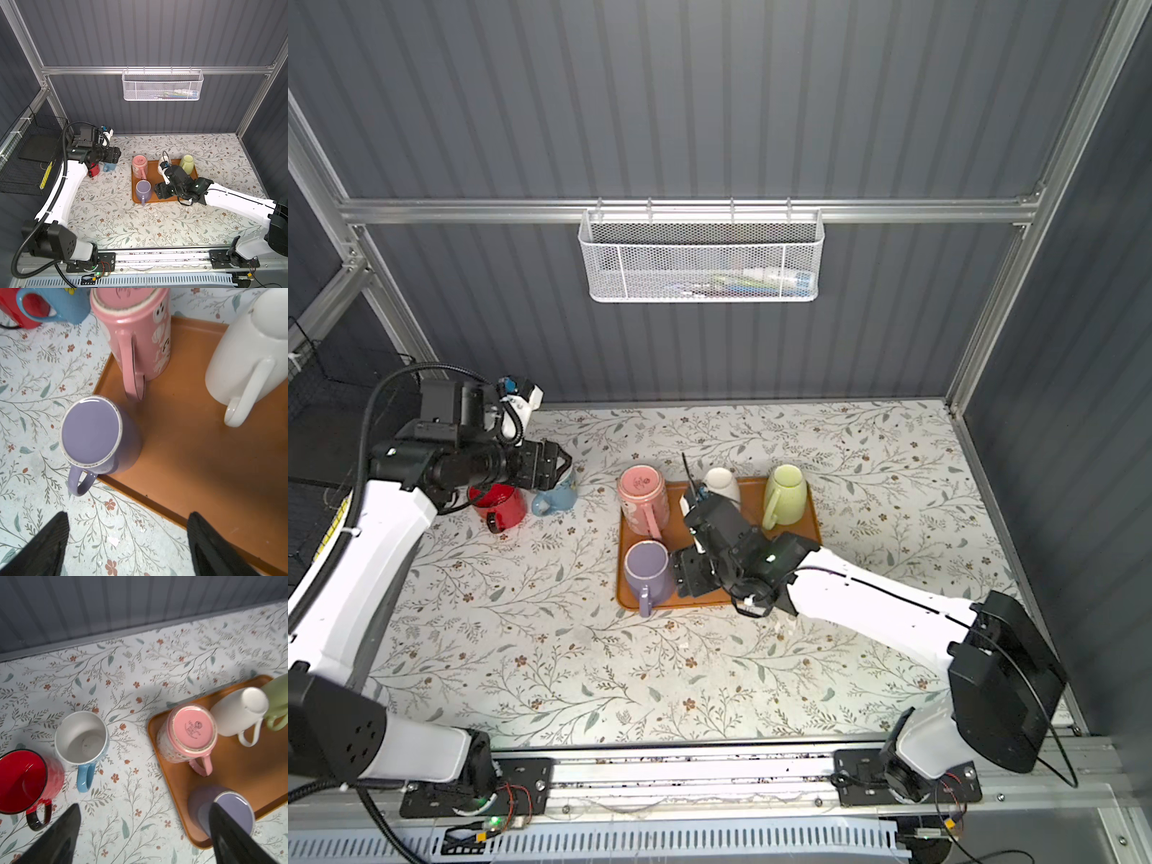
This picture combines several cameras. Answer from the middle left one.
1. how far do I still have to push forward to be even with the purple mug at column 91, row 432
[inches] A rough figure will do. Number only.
3
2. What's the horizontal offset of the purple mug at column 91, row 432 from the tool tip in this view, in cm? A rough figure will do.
4 left
